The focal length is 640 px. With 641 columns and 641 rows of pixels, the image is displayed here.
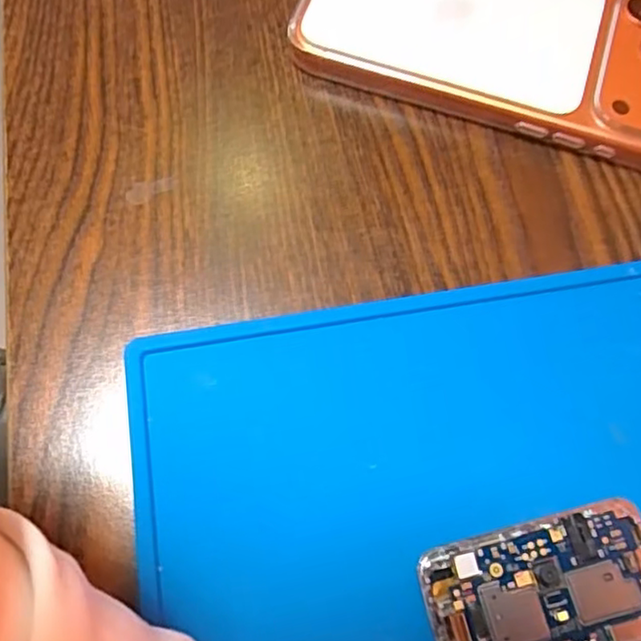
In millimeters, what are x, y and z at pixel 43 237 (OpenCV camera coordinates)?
(-99, -30, 229)

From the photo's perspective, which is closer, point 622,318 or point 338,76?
point 622,318

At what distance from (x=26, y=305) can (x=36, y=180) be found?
0.049 metres

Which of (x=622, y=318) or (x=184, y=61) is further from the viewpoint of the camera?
(x=184, y=61)

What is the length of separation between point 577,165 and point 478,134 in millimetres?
39

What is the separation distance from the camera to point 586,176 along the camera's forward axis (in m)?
0.242

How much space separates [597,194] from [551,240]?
0.028 metres

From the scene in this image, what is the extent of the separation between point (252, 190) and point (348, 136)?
4.3 centimetres

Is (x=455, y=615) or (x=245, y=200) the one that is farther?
(x=245, y=200)

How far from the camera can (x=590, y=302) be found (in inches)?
8.70

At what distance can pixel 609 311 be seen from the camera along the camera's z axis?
0.721 ft

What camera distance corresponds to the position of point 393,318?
218 millimetres

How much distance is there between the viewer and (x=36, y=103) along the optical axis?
0.249m

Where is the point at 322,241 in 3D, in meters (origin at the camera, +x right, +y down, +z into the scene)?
(0.001, -0.029, 0.230)

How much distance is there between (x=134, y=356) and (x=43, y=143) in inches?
3.77

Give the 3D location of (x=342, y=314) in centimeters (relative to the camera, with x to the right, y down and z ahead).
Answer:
(0.7, -0.2, 21.7)

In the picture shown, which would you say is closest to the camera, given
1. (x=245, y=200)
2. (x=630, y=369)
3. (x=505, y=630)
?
(x=505, y=630)

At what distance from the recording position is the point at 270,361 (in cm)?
21.5

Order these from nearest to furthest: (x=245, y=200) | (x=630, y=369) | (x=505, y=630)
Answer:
(x=505, y=630)
(x=630, y=369)
(x=245, y=200)

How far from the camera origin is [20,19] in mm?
263

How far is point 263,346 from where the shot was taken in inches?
8.45

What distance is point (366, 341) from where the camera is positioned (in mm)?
217

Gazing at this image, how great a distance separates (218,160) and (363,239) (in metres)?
0.063
